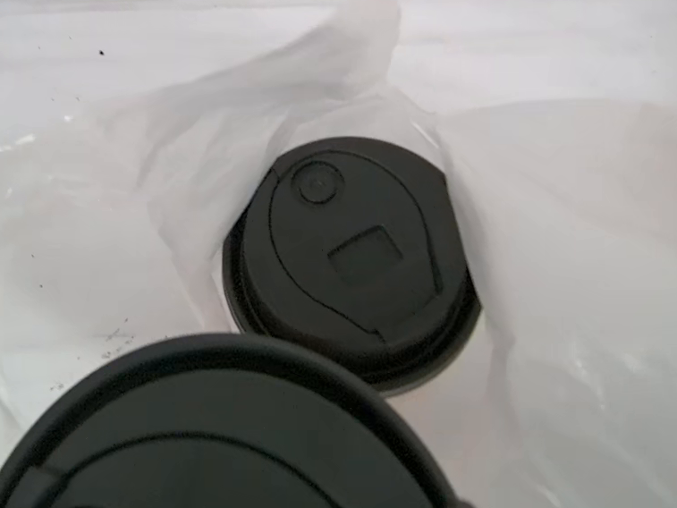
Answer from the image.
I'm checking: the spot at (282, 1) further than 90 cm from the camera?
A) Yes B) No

B) No

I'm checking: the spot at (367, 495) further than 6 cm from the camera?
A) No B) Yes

B) Yes

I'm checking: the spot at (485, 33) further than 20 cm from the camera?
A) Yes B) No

A) Yes

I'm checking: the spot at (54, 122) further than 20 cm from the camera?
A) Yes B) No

A) Yes

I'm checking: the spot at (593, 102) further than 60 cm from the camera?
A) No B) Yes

A) No

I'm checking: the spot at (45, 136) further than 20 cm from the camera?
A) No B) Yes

B) Yes

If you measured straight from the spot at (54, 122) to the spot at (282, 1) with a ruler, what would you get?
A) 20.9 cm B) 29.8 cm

A) 20.9 cm

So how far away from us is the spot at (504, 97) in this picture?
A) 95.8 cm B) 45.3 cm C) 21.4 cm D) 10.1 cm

B) 45.3 cm

